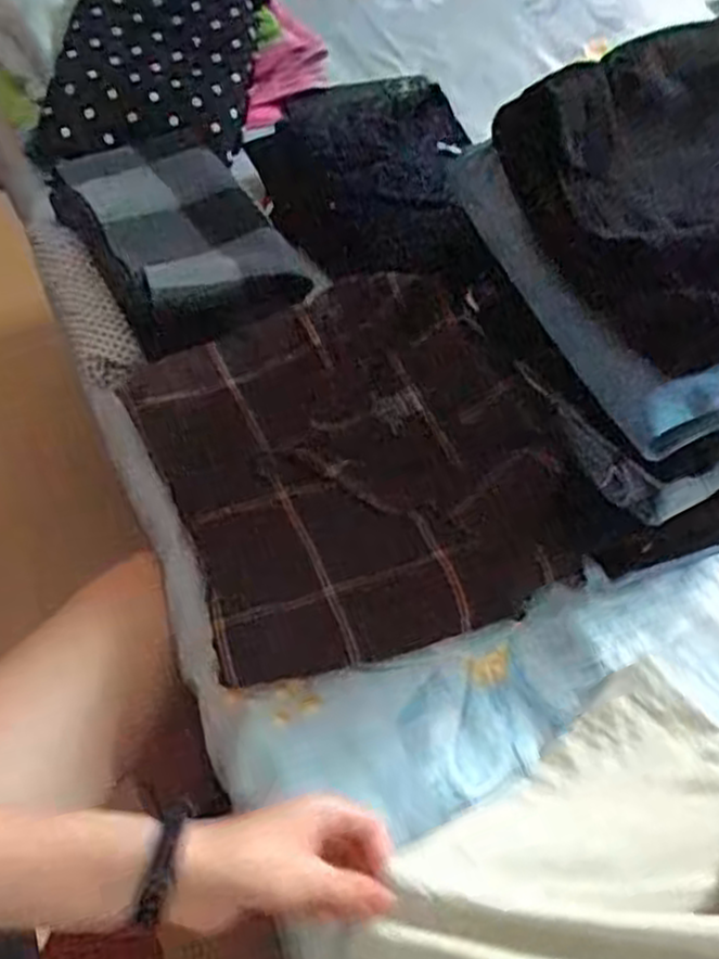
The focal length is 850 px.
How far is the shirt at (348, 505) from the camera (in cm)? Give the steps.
Endpoints: (188, 540), (546, 413)
Actual span ≈ 28.0 cm
Span in the image = √((546 − 188)² + (540 − 413)²) = 380 px
Distance = focal length × actual span ÷ span in the image = 850 × 28.0 ÷ 380 = 62.6 cm
